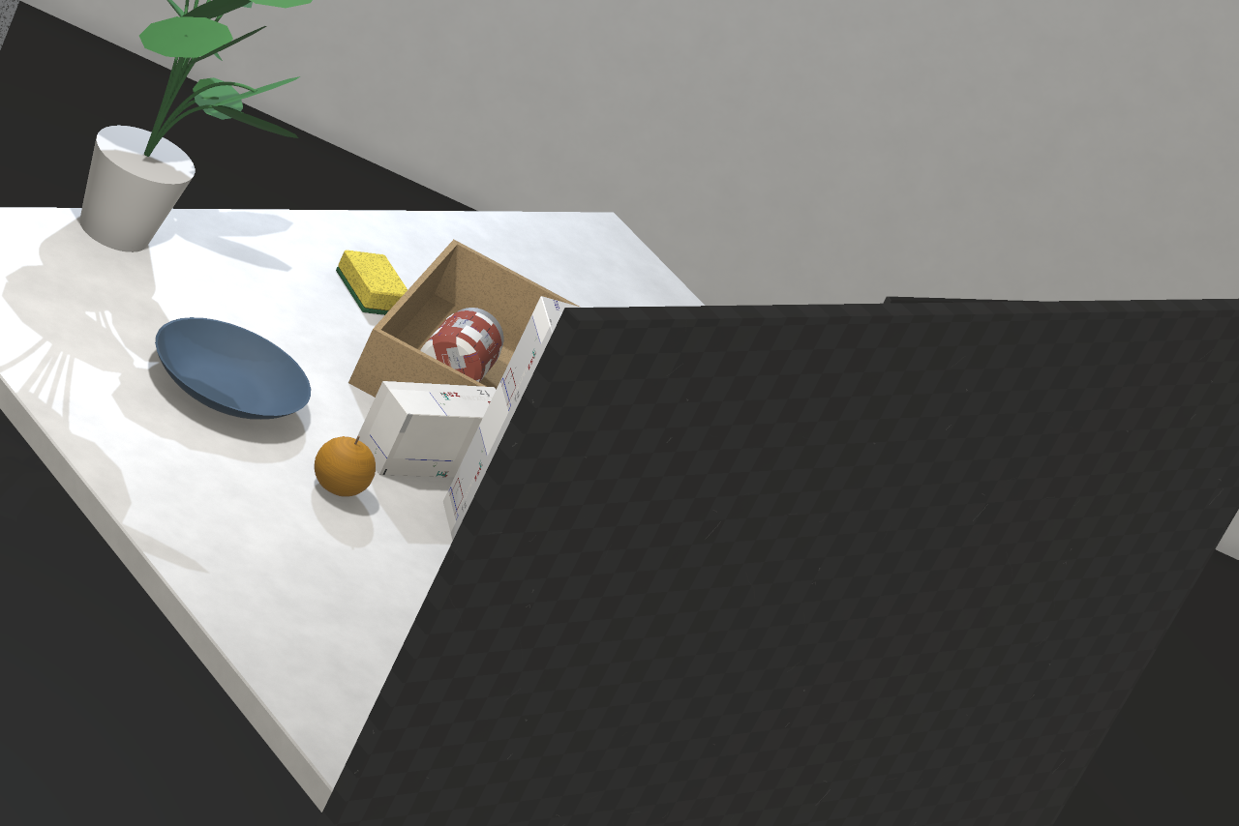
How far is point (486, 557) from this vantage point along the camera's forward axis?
3780 mm

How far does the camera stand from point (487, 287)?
15.856ft

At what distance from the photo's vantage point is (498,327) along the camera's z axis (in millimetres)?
4706

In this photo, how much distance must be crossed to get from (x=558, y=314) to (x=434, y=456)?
0.260 metres

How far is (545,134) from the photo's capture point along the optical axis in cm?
703.1

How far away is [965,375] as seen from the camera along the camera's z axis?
4.060m

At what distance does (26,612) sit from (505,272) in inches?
41.84

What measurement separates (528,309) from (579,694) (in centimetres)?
91.1

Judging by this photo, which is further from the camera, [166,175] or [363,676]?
[166,175]

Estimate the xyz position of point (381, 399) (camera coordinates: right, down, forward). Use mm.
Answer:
(-258, -14, 4456)

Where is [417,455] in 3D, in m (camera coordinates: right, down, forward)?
(-0.220, 0.046, 4.464)

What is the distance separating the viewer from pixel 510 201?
7095 mm

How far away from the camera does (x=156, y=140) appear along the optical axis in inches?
181.25

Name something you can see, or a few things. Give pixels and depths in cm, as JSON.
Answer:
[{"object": "box", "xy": [423, 427], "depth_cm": 444.1}, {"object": "jar", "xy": [468, 342], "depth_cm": 462.1}]

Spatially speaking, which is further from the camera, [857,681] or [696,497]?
[857,681]

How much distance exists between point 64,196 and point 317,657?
2572 millimetres

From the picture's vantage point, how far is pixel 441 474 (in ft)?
14.773

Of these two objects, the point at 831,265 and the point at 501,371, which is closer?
the point at 501,371
